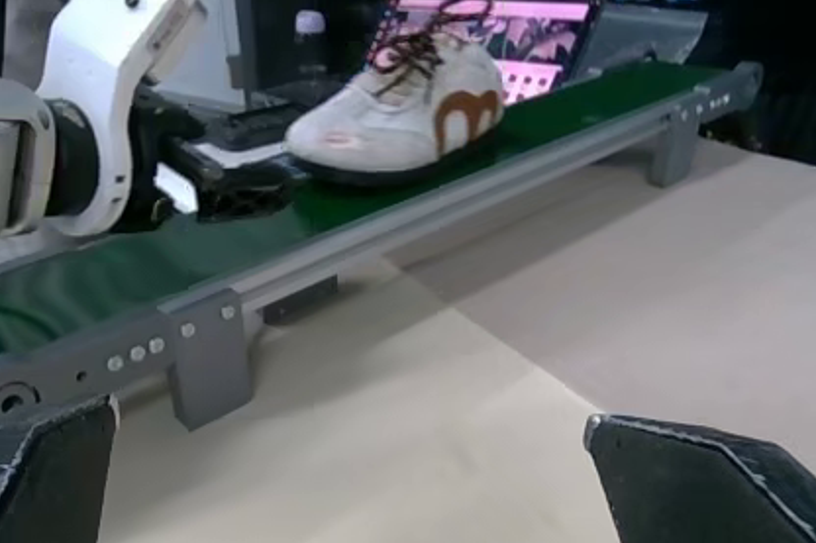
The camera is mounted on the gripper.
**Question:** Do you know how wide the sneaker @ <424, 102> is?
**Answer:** roughly 7.6cm

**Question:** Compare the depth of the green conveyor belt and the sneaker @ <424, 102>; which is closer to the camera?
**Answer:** the green conveyor belt

